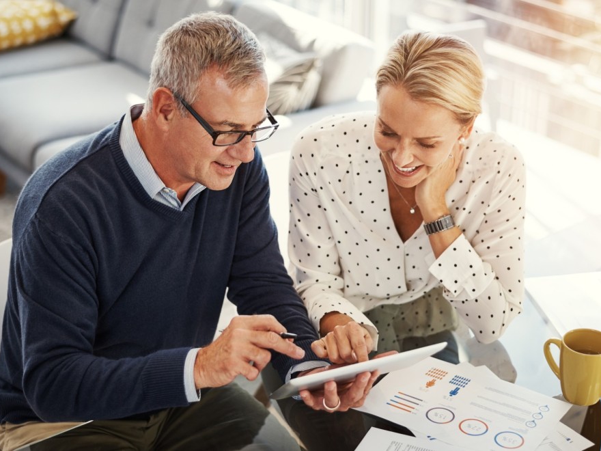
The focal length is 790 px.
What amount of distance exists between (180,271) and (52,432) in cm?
35

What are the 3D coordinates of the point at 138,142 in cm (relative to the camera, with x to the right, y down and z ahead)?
(-28, -14, 135)

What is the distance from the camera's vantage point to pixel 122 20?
12.0 ft

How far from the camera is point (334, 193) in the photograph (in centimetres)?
155

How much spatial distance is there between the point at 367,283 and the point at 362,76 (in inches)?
61.4

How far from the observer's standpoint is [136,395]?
1.21 meters

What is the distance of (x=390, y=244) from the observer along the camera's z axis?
61.7 inches

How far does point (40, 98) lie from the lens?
3.24 meters

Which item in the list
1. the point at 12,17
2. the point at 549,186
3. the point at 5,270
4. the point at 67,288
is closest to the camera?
the point at 67,288

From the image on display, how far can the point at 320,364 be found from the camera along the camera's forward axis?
1.36 m

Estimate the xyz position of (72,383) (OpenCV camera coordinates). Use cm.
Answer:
(-35, 24, 121)

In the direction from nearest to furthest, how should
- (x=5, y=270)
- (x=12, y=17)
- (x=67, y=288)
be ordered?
1. (x=67, y=288)
2. (x=5, y=270)
3. (x=12, y=17)

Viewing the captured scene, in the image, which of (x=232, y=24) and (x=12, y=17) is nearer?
(x=232, y=24)

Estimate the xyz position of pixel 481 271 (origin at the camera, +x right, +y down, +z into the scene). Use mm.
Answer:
(330, 84, 1449)

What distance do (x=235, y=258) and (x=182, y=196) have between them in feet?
0.63

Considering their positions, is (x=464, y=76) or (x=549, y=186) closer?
(x=464, y=76)

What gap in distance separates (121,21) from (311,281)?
2.56 meters

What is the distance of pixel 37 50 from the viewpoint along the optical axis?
3804 millimetres

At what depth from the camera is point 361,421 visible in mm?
1215

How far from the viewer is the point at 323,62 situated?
113 inches

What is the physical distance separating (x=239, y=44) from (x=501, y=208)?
0.58 metres

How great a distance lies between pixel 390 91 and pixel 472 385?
1.69ft

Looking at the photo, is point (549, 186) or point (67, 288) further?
point (549, 186)
